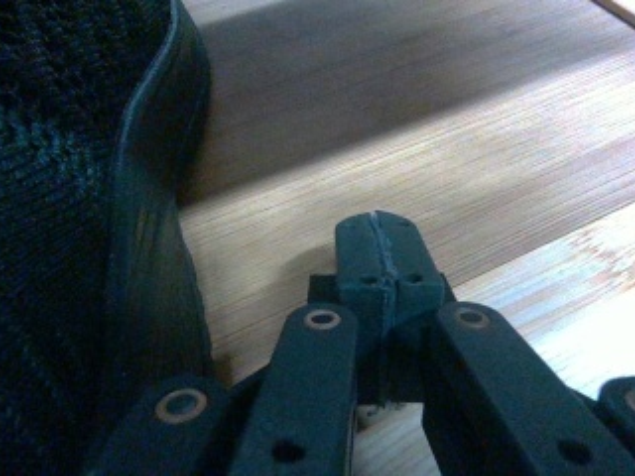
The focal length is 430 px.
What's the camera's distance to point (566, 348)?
It's roughly 102 millimetres from the lens.
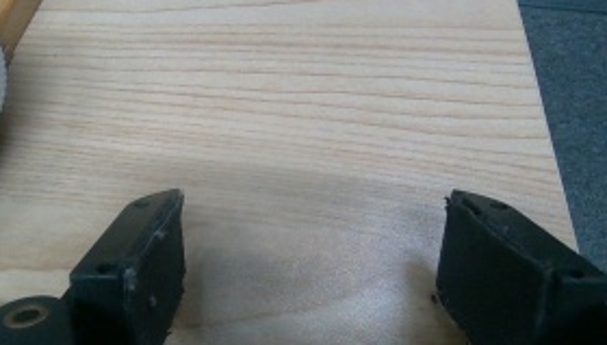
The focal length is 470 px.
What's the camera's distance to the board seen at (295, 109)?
It's roughly 136 millimetres from the lens.
